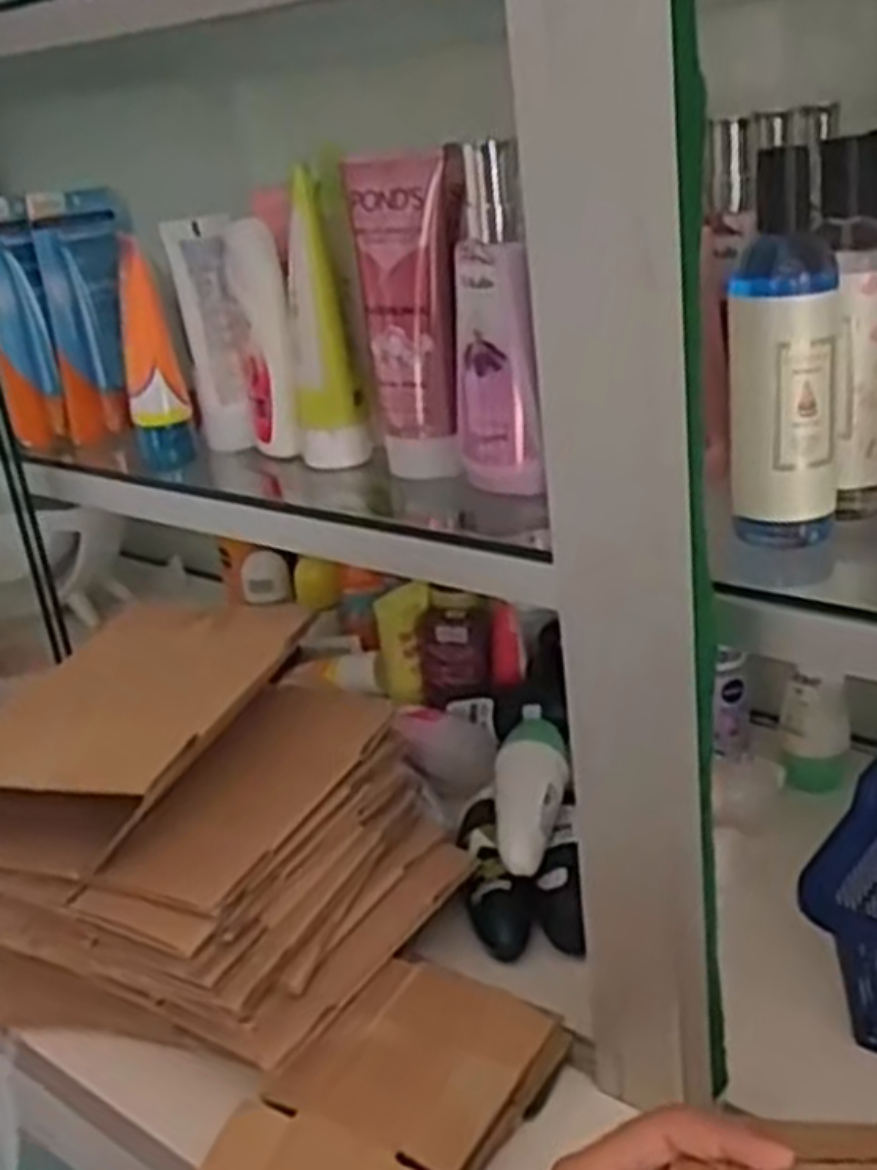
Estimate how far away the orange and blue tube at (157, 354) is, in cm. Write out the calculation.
Endpoints: (121, 236), (182, 468)
Physical size ≈ 13.5 cm
Size in pixels = sqrt((182 - 121)^2 + (468 - 236)^2) = 240 px
Focal length ≈ 1180 px
Depth = focal length * physical size / size in pixels = 1180 * 13.5 / 240 = 66.4 cm
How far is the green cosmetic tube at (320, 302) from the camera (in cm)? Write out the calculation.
Endpoints: (302, 164), (339, 471)
Physical size ≈ 16.6 cm
Size in pixels = sqrt((339 - 302)^2 + (471 - 164)^2) = 309 px
Depth = focal length * physical size / size in pixels = 1180 * 16.6 / 309 = 63.4 cm
